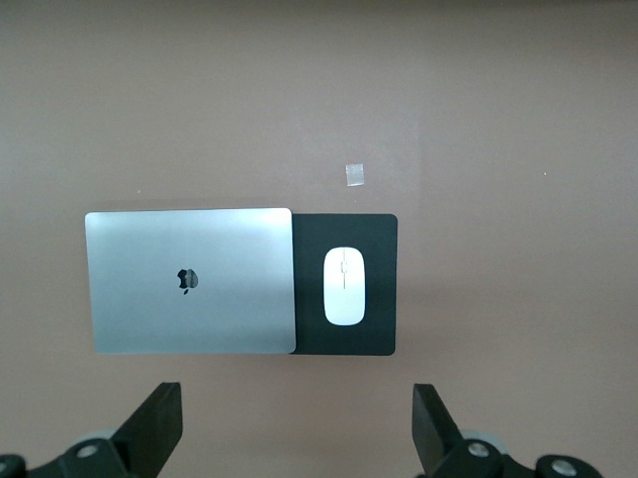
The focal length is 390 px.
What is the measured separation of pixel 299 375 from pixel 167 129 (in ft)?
1.335

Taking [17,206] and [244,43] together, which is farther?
[17,206]

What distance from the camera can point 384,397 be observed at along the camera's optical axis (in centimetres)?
57.7

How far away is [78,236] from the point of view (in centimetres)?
58.3

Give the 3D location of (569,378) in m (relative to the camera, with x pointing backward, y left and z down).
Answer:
(-0.560, -0.366, 0.204)

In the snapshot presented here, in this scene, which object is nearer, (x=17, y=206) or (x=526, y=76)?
(x=526, y=76)

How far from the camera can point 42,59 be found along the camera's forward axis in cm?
56.5

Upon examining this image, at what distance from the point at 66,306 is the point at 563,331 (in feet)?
2.424

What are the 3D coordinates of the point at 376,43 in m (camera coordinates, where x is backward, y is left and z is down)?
(-0.539, -0.079, -0.268)

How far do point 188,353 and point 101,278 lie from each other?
0.547 feet

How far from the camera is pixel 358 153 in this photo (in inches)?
21.72

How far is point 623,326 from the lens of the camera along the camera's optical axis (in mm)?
551

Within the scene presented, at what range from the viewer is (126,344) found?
0.577 metres

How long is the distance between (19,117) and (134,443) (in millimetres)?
643

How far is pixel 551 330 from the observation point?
55.6 centimetres

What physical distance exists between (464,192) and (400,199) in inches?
3.53

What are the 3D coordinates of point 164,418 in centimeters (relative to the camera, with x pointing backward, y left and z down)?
(-13.5, 5.4, 6.3)

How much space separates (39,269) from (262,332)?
352mm

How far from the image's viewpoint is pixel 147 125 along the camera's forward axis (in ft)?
1.852

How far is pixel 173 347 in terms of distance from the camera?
57.3 cm
